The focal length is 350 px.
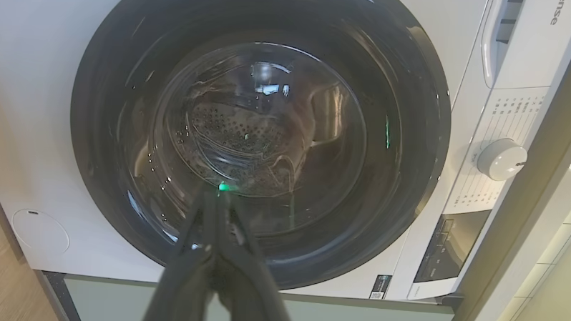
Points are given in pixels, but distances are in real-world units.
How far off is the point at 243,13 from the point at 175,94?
14.1 centimetres

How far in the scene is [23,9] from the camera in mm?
367

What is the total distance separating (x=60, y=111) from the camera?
436 mm

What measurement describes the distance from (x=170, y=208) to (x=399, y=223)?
0.328 m

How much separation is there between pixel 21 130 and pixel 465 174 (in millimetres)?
647

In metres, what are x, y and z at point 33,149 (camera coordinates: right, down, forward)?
(-0.375, -0.017, 0.469)

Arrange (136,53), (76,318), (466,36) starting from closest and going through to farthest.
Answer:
1. (136,53)
2. (466,36)
3. (76,318)

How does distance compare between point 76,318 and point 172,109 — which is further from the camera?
point 76,318

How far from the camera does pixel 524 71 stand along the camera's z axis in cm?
47.6

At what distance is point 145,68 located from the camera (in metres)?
0.396

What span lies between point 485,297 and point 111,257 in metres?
0.691

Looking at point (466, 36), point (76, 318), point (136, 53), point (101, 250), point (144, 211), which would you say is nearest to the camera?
point (136, 53)

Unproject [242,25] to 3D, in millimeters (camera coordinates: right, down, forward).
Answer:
(-48, -149, 382)

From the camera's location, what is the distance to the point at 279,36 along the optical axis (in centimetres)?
39.5

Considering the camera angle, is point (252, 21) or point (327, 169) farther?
point (327, 169)

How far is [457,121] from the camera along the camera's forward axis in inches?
19.55

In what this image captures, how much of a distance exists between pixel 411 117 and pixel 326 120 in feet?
0.328

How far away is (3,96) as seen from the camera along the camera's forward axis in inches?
16.74

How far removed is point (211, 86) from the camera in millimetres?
448

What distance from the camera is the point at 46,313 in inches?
28.50

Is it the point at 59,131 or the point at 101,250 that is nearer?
the point at 59,131

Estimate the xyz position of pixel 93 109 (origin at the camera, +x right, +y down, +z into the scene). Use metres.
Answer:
(-0.237, -0.063, 0.401)

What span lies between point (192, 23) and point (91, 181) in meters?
0.258
